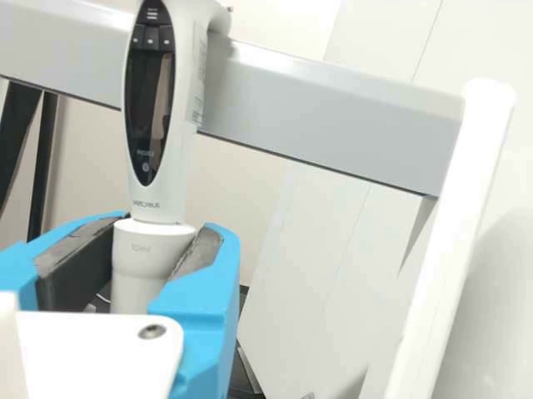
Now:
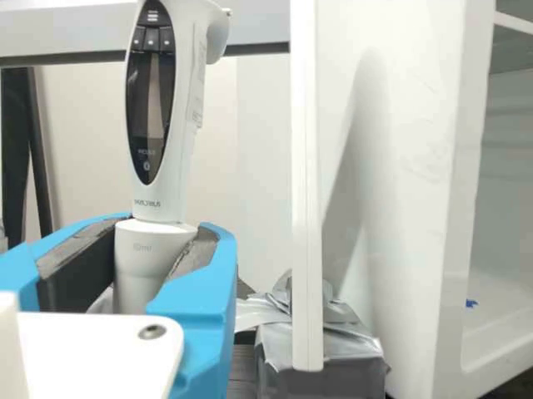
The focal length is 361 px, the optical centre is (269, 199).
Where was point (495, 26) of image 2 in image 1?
out of view
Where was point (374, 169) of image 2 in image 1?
[477, 362]
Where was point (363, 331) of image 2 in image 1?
out of view
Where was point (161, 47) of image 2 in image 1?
moved
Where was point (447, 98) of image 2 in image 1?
out of view
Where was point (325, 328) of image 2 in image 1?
out of view
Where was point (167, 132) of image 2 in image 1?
moved
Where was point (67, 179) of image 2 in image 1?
[78, 131]
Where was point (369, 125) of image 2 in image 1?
[490, 304]
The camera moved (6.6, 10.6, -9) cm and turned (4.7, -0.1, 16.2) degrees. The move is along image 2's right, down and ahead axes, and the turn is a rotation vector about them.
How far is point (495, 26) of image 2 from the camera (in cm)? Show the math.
In image 1: out of view, so can't triangulate
Depth ≈ 28.8 cm
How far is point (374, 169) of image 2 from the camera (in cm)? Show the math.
In image 1: (477, 362)
Lens distortion: small
Without the rotation = (477, 362) rotated by (-4.7, 0.1, -16.2) degrees = (528, 331)
Shift in y = 331 - 169 = 162 px
Pixels from centre = 331 - 199 = 132 px
Depth = (focal length · move down - pixels from centre · move ahead) / shift = (361 · 10.6 - 132 · (-9)) / 162 = (3826.6 - (-1188)) / 162 = 5014.6 / 162 = 31.0 cm
